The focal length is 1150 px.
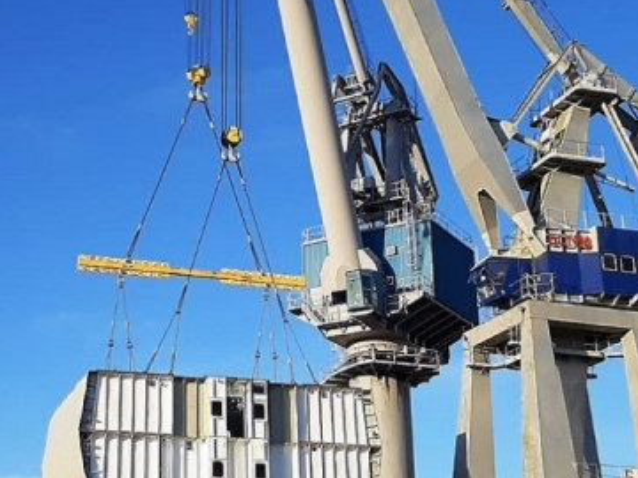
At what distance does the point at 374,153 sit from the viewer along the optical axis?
58.0 meters

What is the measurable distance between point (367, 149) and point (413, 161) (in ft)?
8.09

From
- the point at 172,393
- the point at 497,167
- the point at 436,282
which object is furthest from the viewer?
the point at 436,282

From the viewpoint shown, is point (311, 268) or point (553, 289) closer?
point (553, 289)

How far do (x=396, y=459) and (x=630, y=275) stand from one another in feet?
52.0

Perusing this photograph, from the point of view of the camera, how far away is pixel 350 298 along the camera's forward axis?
49.4m

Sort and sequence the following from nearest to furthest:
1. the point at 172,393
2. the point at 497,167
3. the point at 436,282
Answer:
the point at 172,393, the point at 497,167, the point at 436,282

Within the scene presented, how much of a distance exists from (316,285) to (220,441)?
16.6m

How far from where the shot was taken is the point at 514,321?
40285mm

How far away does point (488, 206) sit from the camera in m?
43.4

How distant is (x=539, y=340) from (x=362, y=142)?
68.1ft

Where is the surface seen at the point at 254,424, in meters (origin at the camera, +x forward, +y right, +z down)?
(36.50, -2.07, 5.88)

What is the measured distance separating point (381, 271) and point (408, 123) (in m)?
9.31

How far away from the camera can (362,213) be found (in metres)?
57.2

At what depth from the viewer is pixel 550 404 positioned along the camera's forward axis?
38904 millimetres

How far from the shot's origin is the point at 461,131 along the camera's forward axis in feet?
142

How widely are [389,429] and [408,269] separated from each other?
24.2 ft

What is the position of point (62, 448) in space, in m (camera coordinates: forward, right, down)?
(35.02, -7.89, 6.47)

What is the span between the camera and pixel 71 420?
34.7 m

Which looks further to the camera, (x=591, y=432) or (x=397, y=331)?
(x=397, y=331)

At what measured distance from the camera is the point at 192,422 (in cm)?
3600

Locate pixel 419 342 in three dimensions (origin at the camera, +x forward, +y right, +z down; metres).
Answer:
(53.70, 4.60, 4.80)

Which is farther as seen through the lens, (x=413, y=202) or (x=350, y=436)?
(x=413, y=202)
